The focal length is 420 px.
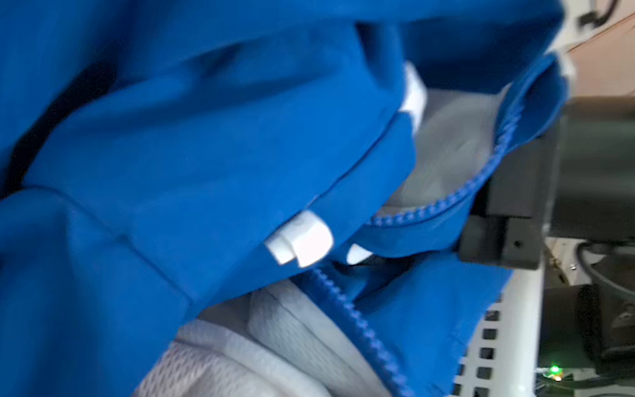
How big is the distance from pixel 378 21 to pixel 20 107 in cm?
8.0

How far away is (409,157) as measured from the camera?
0.115m

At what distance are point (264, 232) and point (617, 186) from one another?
15.2 cm

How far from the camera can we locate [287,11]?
0.086 meters

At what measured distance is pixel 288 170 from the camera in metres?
0.092

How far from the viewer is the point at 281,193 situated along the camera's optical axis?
0.301 feet

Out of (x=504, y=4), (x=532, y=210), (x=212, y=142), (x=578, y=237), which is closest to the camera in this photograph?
(x=212, y=142)

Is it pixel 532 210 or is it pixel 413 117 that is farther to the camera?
pixel 532 210

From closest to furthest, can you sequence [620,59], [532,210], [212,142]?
[212,142], [532,210], [620,59]

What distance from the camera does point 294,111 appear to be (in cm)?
9.2

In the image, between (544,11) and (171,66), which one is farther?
(544,11)

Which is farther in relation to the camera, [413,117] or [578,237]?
[578,237]

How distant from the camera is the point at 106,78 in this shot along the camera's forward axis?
0.095 meters

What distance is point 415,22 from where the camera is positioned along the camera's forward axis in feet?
0.374

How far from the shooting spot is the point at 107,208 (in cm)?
7.7

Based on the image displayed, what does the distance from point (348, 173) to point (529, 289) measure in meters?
0.183

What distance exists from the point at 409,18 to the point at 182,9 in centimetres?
5.1

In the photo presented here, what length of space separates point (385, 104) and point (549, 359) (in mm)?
344

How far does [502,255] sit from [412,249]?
0.041 meters

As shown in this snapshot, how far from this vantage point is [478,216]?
0.167 m

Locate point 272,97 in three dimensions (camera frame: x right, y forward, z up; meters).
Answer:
(-0.010, 0.090, 0.019)

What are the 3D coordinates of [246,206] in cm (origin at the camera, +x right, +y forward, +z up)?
(-1.5, 8.8, -0.2)

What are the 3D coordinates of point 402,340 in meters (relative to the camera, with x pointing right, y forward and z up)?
(0.030, 0.152, -0.048)
